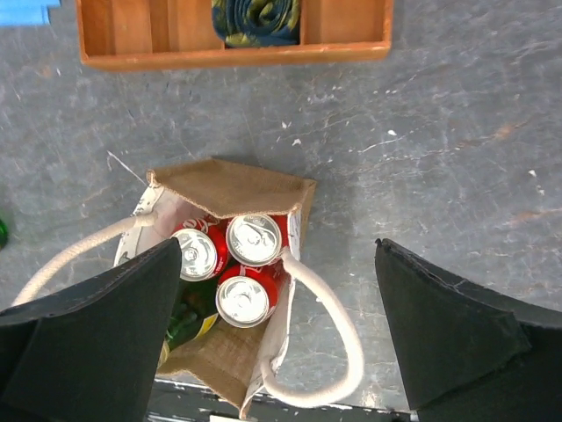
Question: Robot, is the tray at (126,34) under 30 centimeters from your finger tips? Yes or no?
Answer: no

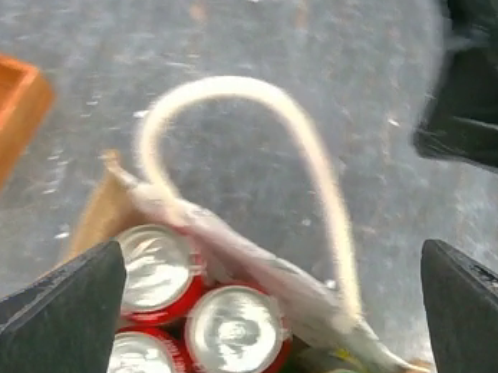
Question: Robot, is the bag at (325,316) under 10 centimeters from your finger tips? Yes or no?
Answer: no

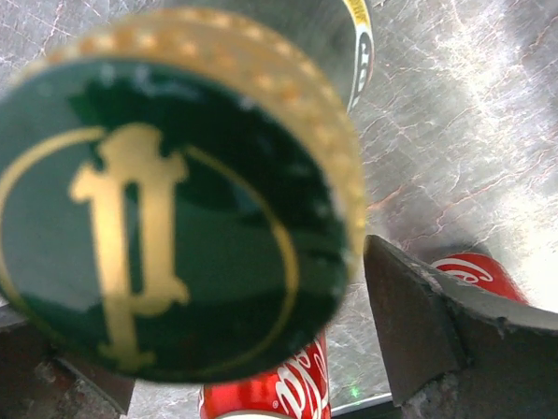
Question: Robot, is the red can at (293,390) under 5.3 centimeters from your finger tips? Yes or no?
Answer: no

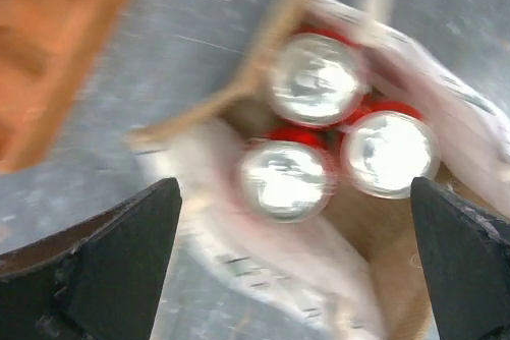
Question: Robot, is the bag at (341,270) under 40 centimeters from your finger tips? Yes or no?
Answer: yes

